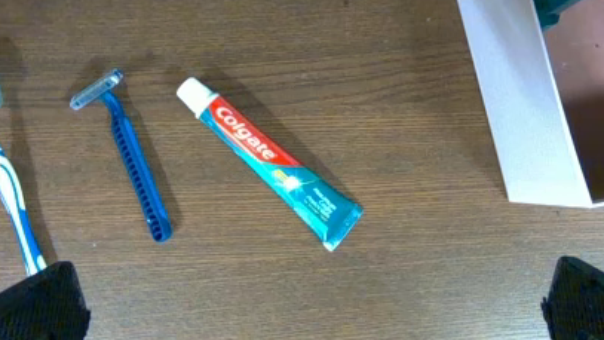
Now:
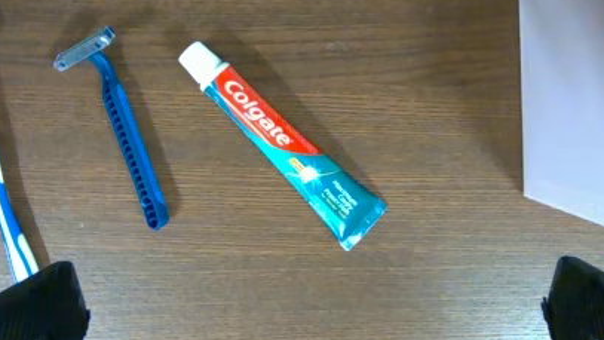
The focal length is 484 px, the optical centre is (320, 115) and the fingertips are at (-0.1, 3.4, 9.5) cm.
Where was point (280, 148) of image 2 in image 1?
[266, 162]
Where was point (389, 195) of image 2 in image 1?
[364, 200]
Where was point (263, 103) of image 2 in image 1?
[249, 124]
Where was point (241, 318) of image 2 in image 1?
[239, 321]
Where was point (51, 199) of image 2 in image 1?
[66, 223]
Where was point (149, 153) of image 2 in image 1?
[153, 176]
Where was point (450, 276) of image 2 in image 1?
[424, 270]
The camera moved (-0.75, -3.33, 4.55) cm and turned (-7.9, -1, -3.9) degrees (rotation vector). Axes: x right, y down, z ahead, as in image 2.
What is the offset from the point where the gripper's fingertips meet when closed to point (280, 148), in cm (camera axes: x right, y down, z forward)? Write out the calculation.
In image 1: (266, 162)
Lens distortion: small
With the camera's turn undone = (266, 162) rotated by (7.9, 1, 3.9) degrees = (274, 92)
Parallax in y = 92 - 148 = -56 px
Pixels from centre = 92 - 115 = -23 px
Depth = (focal length * move down - pixels from centre * move ahead) / parallax = (484 * (-3.33) - (-23) * 4.55) / (-56) = (-1611.72 - (-104.65)) / (-56) = -1507.07 / (-56) = 26.9 cm
Right of the camera = (x - centre x) * depth / focal length = (280 - 320) * 26.9 / 484 = -2.2 cm
Down from the camera = (y - centre y) * depth / focal length = (148 - 115) * 26.9 / 484 = 1.8 cm
From the fingertips = (right, down, depth) - fingertips = (-2.2, 1.8, 26.9) - (-0.1, 3.4, 9.5) = (-2.1, -1.6, 17.4) cm
If I closed now, would that point be between the fingertips? no
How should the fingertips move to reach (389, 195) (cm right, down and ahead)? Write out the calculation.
In image 1: (364, 200)
Lens distortion: small
With the camera's turn undone = (364, 200) rotated by (7.9, 1, 3.9) degrees = (368, 136)
Parallax in y = 136 - 195 = -59 px
Pixels from centre = 136 - 115 = 21 px
Depth = (focal length * move down - pixels from centre * move ahead) / parallax = (484 * (-3.33) - 21 * 4.55) / (-59) = (-1611.72 - 95.55) / (-59) = -1707.27 / (-59) = 28.9 cm
Right of the camera = (x - centre x) * depth / focal length = (389 - 320) * 28.9 / 484 = 4.1 cm
Down from the camera = (y - centre y) * depth / focal length = (195 - 115) * 28.9 / 484 = 4.8 cm
From the fingertips = (right, down, depth) - fingertips = (4.1, 4.8, 28.9) - (-0.1, 3.4, 9.5) = (4.2, 1.4, 19.4) cm
If I closed now, would that point be between the fingertips? no
